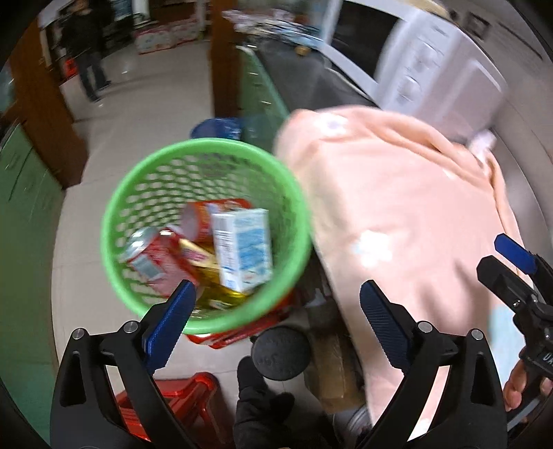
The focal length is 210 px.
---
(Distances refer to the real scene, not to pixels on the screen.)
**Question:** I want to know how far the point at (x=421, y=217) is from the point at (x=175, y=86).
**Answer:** 2253 mm

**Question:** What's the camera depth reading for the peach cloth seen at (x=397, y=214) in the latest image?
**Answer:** 232 mm

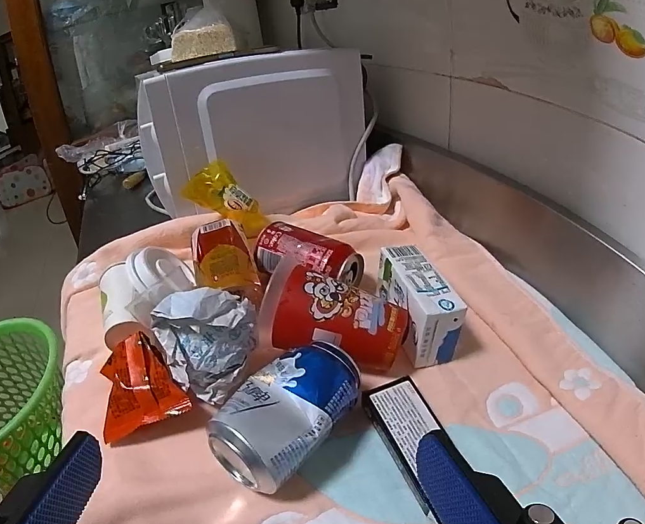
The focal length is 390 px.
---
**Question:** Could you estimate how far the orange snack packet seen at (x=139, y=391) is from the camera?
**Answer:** 270 mm

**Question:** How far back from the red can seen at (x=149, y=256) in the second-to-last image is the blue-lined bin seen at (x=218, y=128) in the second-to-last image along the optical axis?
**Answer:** 826 mm

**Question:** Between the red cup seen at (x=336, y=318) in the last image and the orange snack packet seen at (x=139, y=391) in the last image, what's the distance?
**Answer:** 168 mm

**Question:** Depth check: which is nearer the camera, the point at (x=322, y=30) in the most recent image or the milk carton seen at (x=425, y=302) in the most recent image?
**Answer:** the milk carton seen at (x=425, y=302) in the most recent image

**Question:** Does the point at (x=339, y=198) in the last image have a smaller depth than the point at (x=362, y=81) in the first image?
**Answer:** no

